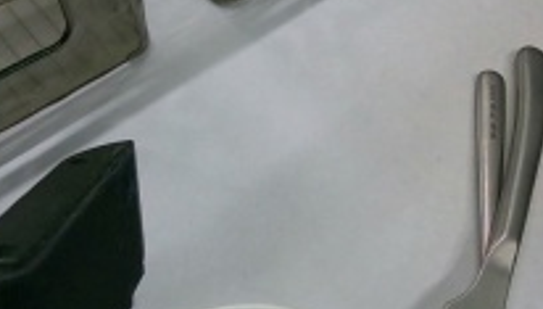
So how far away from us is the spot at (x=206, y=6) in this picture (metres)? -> 0.269m
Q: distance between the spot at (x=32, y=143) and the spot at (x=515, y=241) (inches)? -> 7.4in
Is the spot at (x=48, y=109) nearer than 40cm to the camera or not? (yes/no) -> yes
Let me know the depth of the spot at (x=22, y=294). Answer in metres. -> 0.066m
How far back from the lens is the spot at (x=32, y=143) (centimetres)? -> 23.0cm
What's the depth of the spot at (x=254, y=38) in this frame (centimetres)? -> 26.1cm
